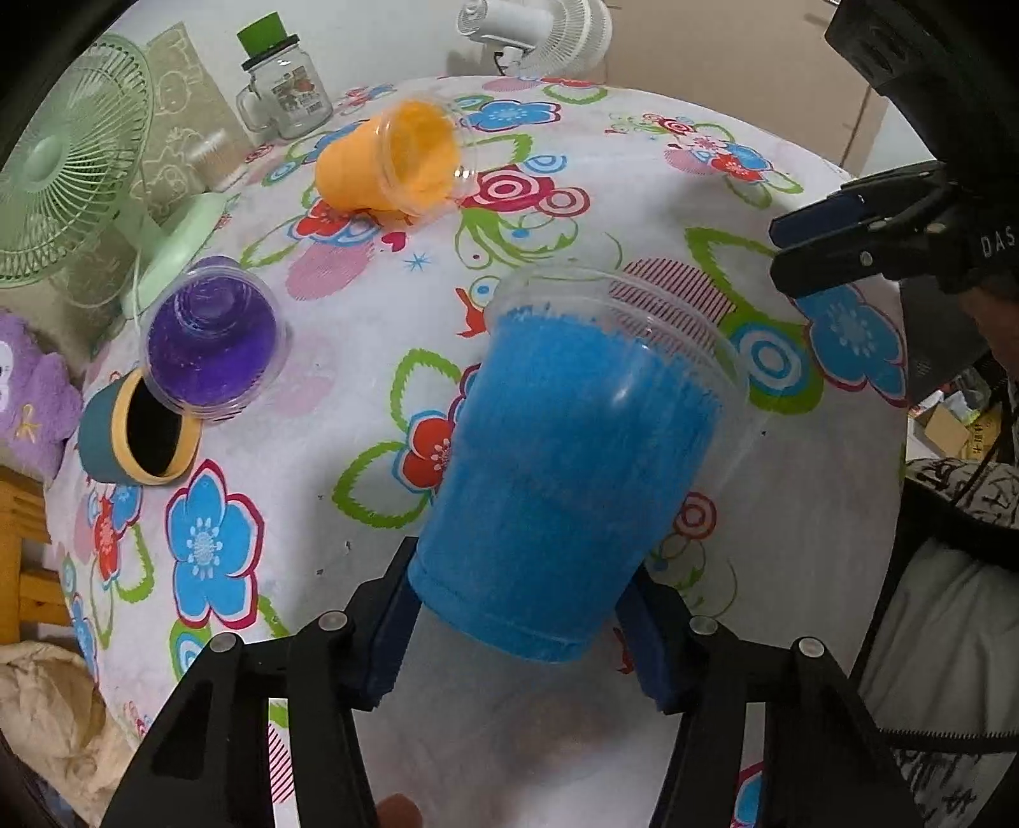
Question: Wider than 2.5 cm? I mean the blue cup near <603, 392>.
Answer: yes

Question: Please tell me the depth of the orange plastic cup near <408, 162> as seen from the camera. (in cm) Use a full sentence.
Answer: The z-distance from the camera to the orange plastic cup near <408, 162> is 20.4 cm.

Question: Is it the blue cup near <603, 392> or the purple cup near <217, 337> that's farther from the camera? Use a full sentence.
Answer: Seen from the camera, of the blue cup near <603, 392> and the purple cup near <217, 337> the further one is the purple cup.

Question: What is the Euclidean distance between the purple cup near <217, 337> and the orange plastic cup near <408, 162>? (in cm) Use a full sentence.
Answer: The straight-line distance between the purple cup near <217, 337> and the orange plastic cup near <408, 162> is 16.9 cm.

